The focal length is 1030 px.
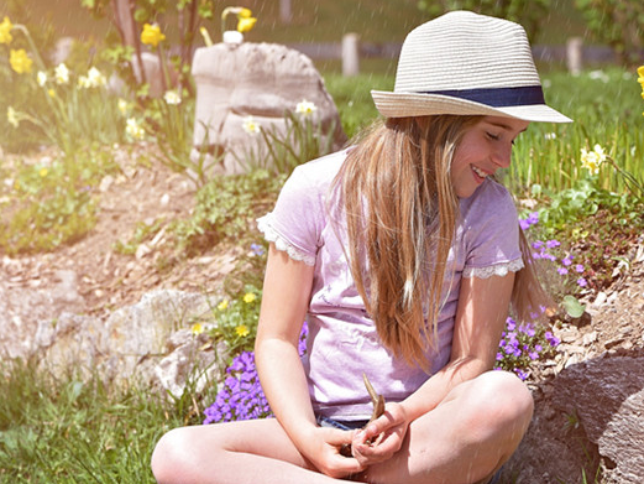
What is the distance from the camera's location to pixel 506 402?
243cm

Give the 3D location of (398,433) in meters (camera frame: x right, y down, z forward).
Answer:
(0.18, 0.45, 2.43)

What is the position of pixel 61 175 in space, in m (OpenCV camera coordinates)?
(-1.30, -0.33, 5.19)

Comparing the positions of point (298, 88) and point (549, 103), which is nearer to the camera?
point (298, 88)

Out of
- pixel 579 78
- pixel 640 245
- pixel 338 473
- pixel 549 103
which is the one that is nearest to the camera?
pixel 338 473

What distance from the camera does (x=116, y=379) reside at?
412 cm

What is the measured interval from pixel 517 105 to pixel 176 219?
2.54 metres

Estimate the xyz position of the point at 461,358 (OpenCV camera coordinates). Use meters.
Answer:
(0.36, 0.30, 2.64)

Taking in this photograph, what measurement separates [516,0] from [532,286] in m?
9.74

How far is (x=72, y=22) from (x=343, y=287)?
694 inches

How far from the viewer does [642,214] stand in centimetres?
363

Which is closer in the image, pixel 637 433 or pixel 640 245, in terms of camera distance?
pixel 637 433

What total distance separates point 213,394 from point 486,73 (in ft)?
5.72

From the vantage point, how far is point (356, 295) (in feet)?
8.83

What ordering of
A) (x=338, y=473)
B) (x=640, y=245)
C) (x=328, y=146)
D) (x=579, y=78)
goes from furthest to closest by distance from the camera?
(x=579, y=78) > (x=328, y=146) > (x=640, y=245) > (x=338, y=473)

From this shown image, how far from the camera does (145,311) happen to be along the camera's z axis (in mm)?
4226

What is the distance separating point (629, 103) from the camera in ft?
28.0

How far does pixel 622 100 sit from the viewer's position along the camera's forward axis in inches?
346

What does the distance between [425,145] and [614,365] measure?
918mm

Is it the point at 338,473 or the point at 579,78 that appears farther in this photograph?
the point at 579,78

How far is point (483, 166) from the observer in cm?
258

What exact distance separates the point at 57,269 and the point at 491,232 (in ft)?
8.84

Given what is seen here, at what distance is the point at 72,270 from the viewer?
15.6ft
